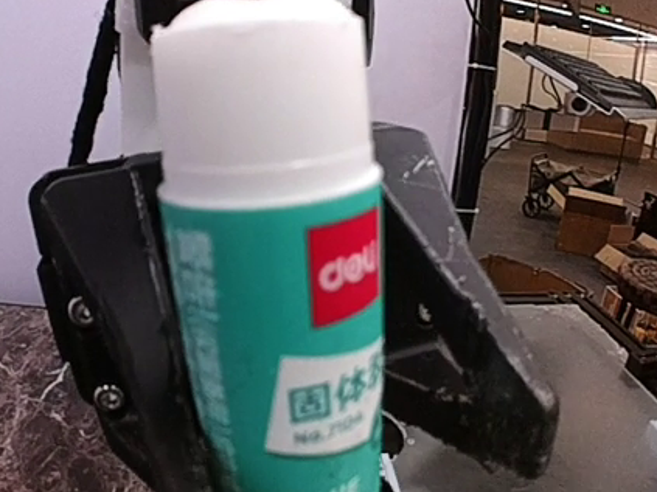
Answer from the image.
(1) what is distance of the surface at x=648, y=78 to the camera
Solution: Approx. 403.6 cm.
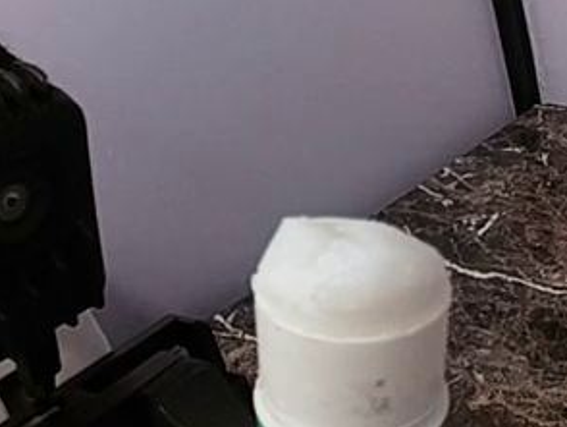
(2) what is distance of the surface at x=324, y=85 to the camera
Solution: Approx. 72.6 cm.
